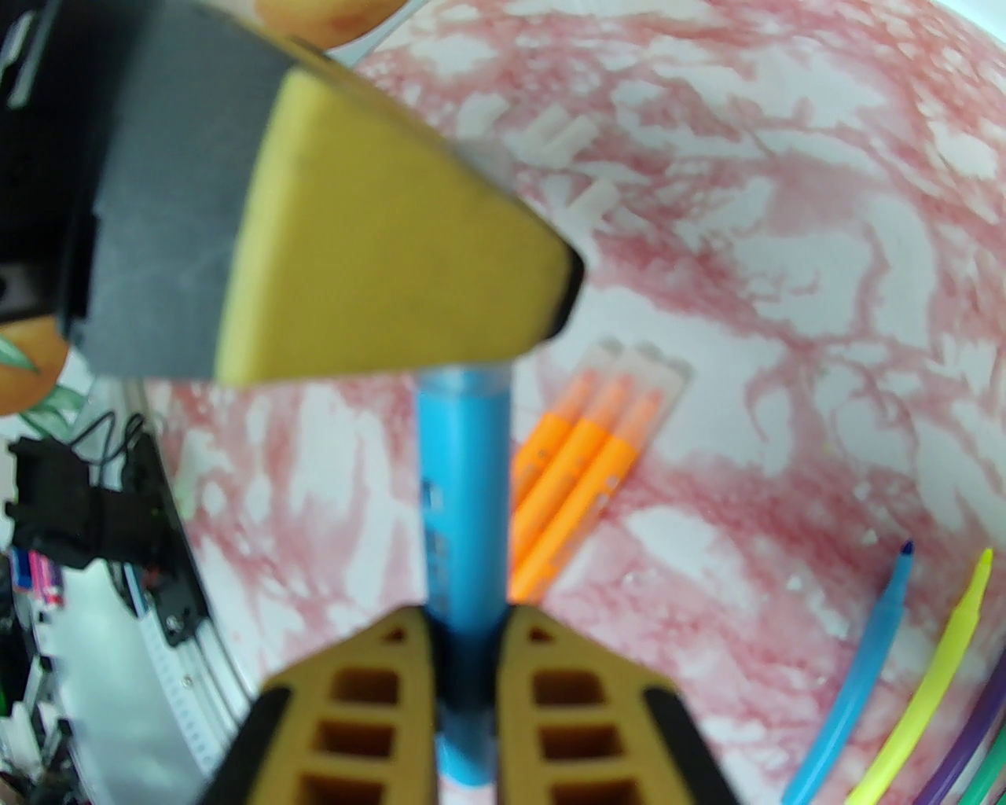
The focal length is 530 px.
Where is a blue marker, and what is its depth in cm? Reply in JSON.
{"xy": [462, 409], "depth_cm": 7.7}
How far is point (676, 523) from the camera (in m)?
0.195
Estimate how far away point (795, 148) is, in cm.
20.9
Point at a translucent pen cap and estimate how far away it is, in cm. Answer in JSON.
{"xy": [665, 378], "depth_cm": 21.2}
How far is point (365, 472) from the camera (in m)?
0.280
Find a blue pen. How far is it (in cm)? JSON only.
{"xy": [836, 739], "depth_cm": 11.7}
